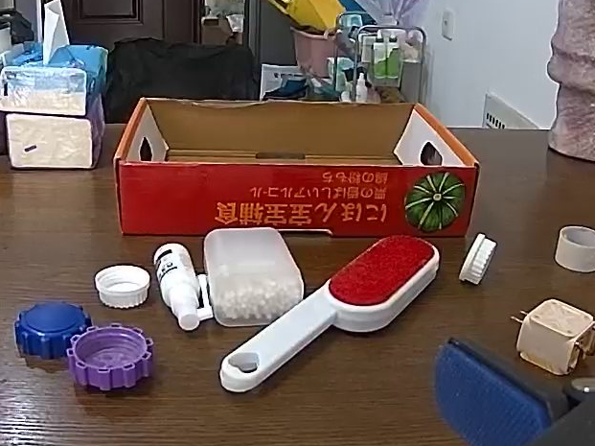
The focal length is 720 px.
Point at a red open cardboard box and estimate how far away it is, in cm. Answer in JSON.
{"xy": [296, 190], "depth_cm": 62.8}
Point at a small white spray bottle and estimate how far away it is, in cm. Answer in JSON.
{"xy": [181, 286], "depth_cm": 51.3}
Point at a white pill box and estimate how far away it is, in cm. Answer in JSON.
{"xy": [250, 273], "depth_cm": 50.1}
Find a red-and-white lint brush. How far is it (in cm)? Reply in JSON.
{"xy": [334, 310], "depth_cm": 49.1}
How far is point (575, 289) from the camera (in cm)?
54.6
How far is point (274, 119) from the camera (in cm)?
84.1
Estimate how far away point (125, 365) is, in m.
0.427
